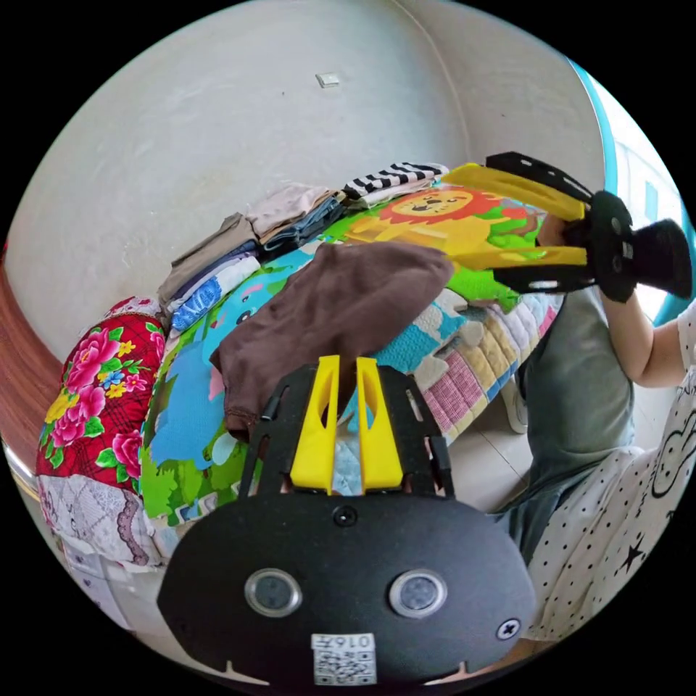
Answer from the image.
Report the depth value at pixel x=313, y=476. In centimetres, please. 6.1 centimetres
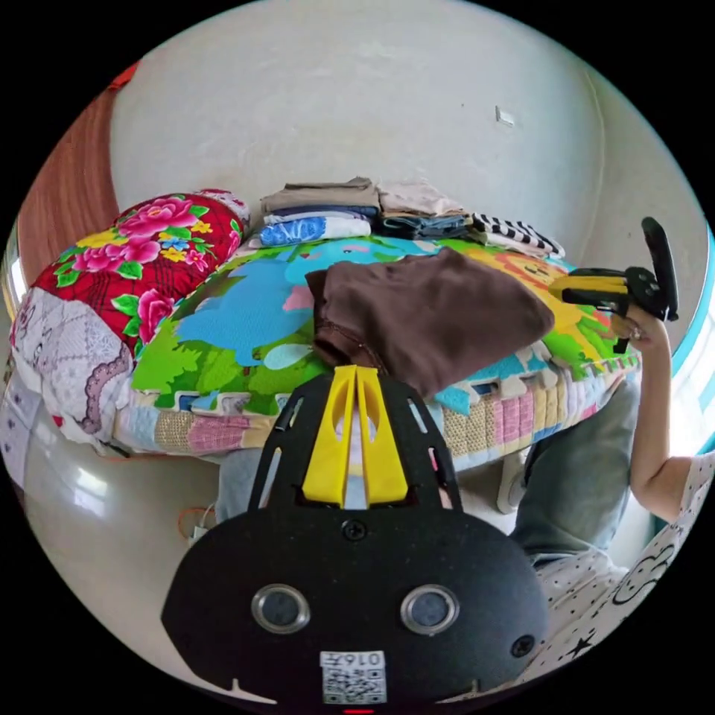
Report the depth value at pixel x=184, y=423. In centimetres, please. 24.6 centimetres
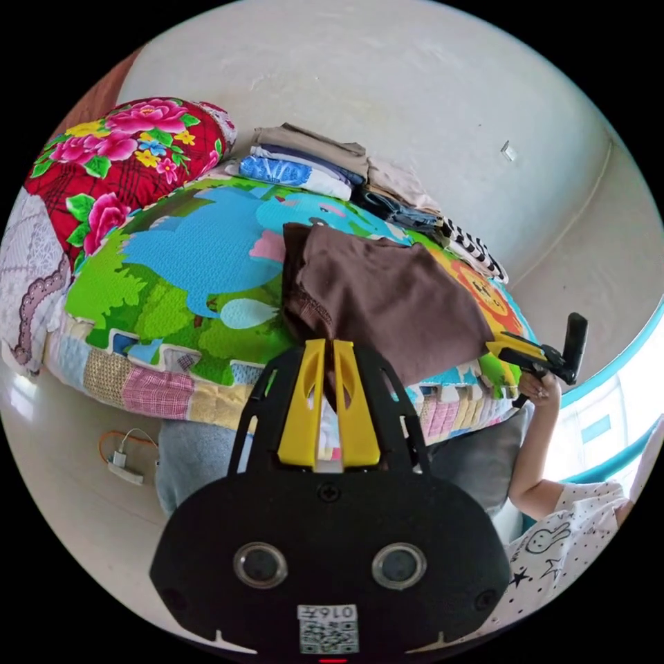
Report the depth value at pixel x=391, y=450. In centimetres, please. 6.2 centimetres
